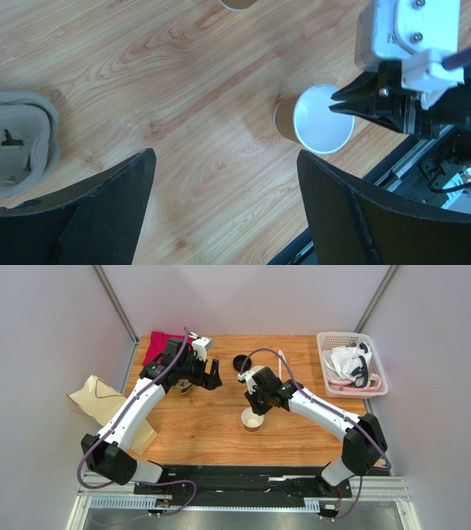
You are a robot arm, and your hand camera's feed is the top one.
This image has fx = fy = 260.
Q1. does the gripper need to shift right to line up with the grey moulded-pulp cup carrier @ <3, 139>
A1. no

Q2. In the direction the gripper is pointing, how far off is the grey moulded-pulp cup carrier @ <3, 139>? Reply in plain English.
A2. 8.9 cm in the pointing direction.

